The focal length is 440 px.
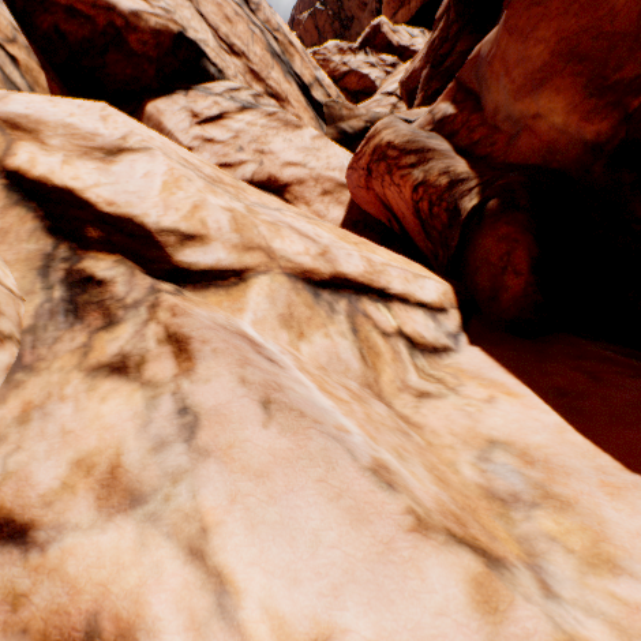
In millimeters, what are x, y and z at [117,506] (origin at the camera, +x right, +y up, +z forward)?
(-1296, -1177, 2754)

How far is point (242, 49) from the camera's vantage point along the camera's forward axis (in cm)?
1748

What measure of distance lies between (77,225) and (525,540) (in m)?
5.60

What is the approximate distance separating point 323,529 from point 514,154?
6970mm

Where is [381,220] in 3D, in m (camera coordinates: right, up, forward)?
(1.45, 2.48, 10.71)

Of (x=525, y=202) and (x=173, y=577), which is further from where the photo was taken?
(x=525, y=202)

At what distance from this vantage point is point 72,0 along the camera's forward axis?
12167 millimetres

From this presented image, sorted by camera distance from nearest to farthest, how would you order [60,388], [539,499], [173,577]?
[173,577] < [539,499] < [60,388]

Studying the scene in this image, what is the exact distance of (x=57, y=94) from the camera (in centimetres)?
1221

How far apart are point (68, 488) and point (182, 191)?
447cm

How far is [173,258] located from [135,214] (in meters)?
1.04

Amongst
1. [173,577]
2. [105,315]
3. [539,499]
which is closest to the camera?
[173,577]

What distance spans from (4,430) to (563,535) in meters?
4.02

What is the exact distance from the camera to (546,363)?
5171mm

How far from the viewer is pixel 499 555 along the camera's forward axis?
2605 mm

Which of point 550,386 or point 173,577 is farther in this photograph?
point 550,386

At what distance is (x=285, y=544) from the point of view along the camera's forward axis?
252cm

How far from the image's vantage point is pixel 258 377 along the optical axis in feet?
11.3

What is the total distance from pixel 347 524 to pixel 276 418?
34.2 inches

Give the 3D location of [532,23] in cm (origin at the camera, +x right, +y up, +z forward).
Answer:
(301, 425, 626)

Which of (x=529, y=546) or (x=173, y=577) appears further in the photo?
(x=529, y=546)

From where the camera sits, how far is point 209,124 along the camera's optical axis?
1269 cm

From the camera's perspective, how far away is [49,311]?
4.26m
